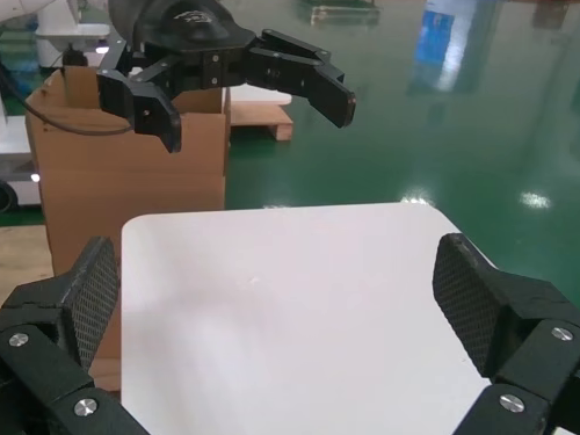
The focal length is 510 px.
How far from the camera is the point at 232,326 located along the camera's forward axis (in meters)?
0.673

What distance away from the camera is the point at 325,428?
1.821 feet

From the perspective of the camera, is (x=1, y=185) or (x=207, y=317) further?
(x=1, y=185)

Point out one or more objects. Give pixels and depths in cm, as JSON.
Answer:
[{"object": "large cardboard carton", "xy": [101, 171], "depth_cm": 106.3}]

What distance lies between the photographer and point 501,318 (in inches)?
4.58

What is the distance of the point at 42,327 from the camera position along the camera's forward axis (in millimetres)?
103

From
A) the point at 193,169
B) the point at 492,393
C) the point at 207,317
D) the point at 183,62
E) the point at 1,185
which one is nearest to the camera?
the point at 492,393

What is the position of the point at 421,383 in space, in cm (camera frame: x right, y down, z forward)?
(15.6, 19.9, 61.6)

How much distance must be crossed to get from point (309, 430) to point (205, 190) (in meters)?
0.655

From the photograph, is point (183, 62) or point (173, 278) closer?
point (183, 62)

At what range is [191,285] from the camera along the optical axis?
2.419 feet

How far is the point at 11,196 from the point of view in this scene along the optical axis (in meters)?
2.421

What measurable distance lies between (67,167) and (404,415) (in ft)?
2.749

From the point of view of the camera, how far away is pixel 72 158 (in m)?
1.041

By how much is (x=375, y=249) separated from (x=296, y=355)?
0.860 feet

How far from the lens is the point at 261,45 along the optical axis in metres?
0.353

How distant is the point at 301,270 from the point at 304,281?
2.5cm

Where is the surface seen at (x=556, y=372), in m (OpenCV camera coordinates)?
(0.046, 0.027, 0.091)
